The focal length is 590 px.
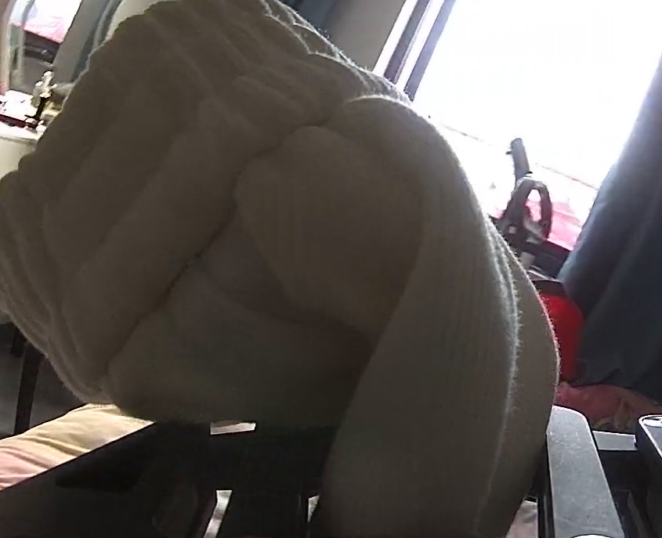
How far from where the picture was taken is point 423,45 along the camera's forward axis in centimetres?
186.2

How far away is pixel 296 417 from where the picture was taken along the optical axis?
3.64 inches

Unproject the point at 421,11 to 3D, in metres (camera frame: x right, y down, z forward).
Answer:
(0.289, -0.876, 1.832)

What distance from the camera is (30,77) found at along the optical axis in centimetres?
142.0

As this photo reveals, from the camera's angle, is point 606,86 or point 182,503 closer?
point 182,503

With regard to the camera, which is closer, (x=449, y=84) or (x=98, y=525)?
(x=98, y=525)

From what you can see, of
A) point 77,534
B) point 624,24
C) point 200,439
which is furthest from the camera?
point 624,24

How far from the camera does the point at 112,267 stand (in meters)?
0.090

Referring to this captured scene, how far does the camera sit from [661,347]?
145.1cm

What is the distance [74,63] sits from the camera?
1.549m

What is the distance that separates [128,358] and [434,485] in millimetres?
53

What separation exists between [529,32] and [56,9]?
1.484 m

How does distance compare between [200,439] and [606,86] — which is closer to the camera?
[200,439]

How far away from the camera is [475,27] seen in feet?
5.932

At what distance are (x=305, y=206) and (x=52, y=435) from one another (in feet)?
1.778

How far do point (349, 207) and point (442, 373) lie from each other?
0.085ft

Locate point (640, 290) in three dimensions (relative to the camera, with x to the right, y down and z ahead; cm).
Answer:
(85.5, 6.7, 146.1)

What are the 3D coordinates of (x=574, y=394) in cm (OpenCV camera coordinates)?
(61.3, 32.9, 137.7)

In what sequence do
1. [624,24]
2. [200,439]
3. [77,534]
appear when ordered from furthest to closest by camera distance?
[624,24]
[200,439]
[77,534]

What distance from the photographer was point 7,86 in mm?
1302

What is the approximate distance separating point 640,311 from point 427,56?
3.549 feet

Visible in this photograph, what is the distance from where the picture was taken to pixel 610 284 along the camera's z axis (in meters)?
1.482

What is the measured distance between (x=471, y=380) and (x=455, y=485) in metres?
0.014
